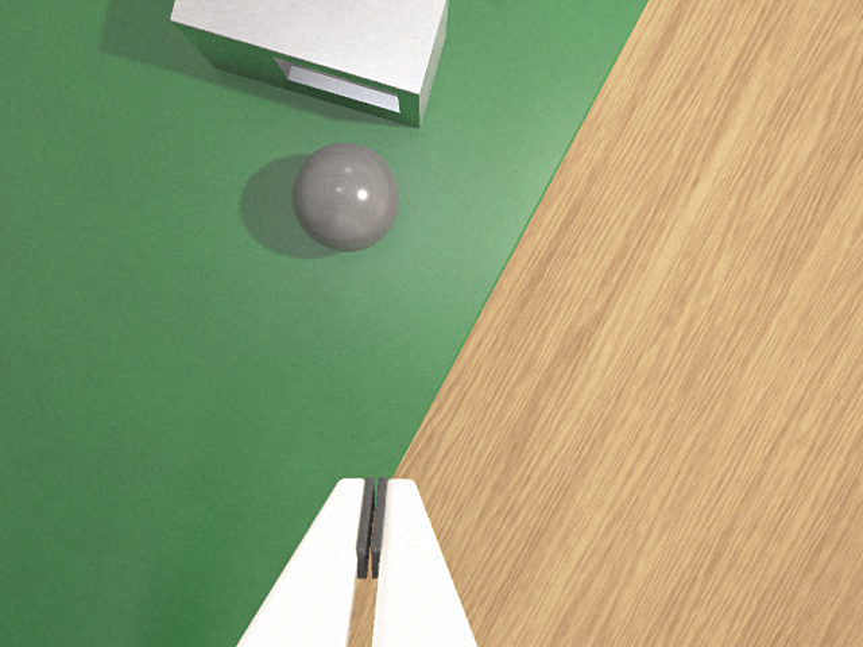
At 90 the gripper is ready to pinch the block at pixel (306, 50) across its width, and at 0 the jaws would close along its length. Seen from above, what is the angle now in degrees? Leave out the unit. 16
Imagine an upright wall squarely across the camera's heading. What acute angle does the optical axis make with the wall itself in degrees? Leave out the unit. 3
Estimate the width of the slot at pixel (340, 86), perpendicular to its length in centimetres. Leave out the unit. 3.6
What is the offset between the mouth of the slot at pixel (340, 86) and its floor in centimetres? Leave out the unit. 0.9
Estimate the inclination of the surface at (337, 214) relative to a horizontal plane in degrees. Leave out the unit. 25
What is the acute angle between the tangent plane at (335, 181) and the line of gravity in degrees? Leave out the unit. 81
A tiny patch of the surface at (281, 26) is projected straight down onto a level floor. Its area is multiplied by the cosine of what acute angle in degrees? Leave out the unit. 0
